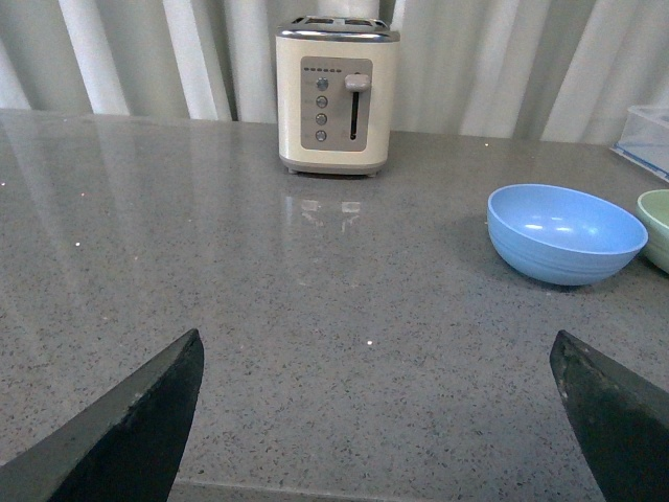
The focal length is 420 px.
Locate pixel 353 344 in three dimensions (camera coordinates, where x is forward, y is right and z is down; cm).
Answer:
(30.8, 1.4, 6.4)

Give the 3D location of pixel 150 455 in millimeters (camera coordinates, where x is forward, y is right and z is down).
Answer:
(77, -34, 37)

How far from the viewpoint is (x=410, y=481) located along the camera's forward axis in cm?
21.9

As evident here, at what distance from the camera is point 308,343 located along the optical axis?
1.006 feet

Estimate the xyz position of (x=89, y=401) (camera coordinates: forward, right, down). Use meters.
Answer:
(0.252, -0.149, 0.088)

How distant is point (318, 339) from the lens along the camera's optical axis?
312 mm

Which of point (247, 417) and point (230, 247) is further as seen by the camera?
point (230, 247)

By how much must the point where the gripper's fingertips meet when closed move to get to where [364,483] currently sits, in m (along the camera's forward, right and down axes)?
(0.115, 0.007, 0.097)

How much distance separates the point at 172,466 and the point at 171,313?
26.1 centimetres

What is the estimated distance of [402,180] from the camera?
1.903 ft

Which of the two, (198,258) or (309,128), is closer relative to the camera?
(198,258)

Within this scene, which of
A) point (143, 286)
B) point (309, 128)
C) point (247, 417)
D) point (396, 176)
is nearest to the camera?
point (247, 417)

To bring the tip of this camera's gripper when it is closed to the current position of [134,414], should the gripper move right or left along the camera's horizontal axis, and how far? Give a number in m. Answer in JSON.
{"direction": "left", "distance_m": 0.043}

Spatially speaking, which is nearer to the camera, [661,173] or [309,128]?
[309,128]

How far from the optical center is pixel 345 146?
21.26 inches

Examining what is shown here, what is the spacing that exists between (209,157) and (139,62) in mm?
283

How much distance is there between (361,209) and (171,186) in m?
0.246

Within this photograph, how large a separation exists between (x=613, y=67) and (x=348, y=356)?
73.0 centimetres

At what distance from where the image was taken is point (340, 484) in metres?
0.215

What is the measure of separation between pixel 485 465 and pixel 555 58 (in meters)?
0.726

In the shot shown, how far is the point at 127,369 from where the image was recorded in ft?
0.907

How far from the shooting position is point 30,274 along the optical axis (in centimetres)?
36.5

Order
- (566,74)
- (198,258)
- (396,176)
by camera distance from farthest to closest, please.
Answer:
(566,74)
(396,176)
(198,258)

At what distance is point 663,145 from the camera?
0.644m

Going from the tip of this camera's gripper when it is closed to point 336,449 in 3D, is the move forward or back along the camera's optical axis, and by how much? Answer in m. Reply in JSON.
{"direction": "forward", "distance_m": 0.132}

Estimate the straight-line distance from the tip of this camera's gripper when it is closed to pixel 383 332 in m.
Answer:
0.225

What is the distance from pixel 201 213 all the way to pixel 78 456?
17.31 inches
